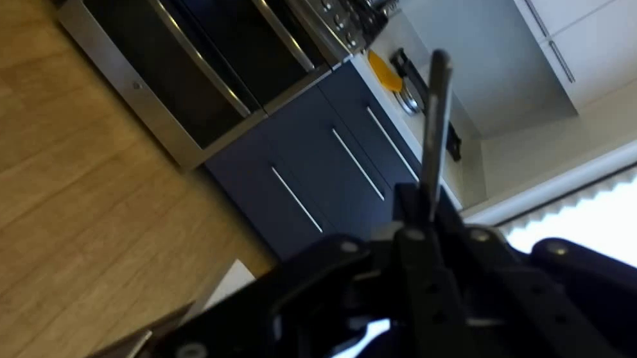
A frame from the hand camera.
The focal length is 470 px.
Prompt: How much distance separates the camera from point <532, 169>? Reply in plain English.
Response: From the lens, point <532, 169> is about 172 cm away.

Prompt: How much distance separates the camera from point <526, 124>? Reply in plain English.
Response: From the lens, point <526, 124> is about 209 cm away.

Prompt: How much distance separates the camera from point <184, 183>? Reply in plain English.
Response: From the lens, point <184, 183> is about 199 cm away.

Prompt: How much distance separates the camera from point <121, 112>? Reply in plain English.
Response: From the lens, point <121, 112> is about 192 cm away.

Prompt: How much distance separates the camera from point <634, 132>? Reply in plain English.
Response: From the lens, point <634, 132> is about 147 cm away.

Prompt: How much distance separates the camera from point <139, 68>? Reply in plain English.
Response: From the lens, point <139, 68> is about 186 cm away.

